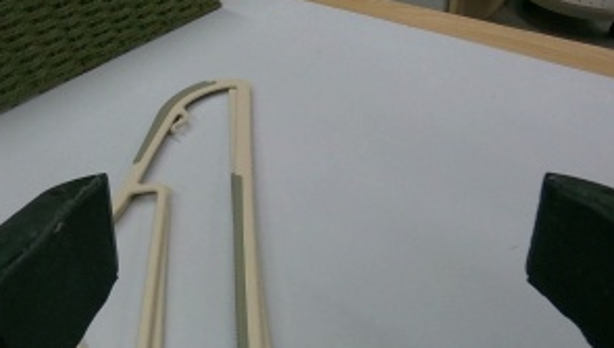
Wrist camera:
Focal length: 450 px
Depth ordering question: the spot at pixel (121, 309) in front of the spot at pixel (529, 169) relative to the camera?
yes

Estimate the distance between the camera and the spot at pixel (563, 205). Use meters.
0.083

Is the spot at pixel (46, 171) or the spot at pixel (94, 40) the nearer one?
spot at pixel (46, 171)

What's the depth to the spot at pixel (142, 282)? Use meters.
0.256

